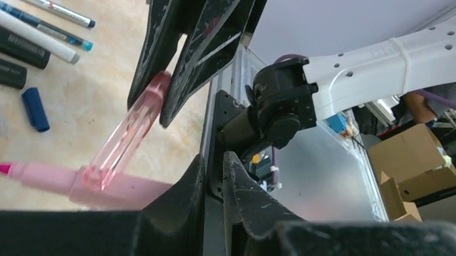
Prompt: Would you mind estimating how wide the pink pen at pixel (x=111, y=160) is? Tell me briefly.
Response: Probably around 1.3 centimetres.

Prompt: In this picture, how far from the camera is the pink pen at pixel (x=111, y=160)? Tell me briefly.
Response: Maybe 13.3 centimetres.

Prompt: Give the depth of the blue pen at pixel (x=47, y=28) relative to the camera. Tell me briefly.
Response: Approximately 34.3 centimetres.

